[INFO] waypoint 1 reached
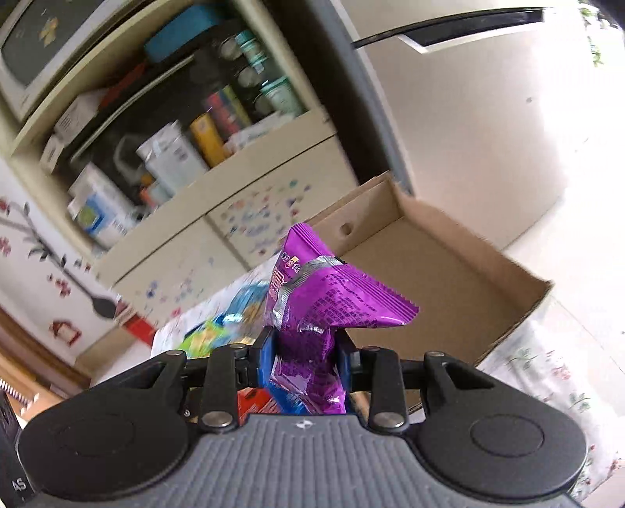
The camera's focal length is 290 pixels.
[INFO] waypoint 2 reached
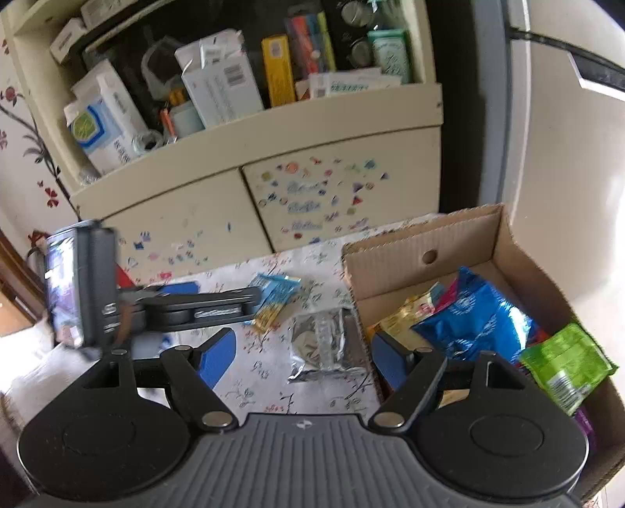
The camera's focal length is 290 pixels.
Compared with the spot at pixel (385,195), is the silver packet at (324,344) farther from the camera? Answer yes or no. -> No.
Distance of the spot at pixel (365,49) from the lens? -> Somewhere near 29.0 cm.
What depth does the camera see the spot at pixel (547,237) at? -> About 25.4 cm from the camera.
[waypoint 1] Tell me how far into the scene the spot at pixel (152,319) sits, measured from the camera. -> I'd say 54.1 cm.
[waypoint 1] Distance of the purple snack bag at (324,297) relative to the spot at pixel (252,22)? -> Close to 44.1 cm.
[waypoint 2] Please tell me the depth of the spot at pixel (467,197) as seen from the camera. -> I'd estimate 39.6 cm.
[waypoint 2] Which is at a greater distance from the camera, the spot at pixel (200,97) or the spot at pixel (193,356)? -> The spot at pixel (200,97) is further away.
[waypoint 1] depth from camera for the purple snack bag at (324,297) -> Its depth is about 11.1 cm.
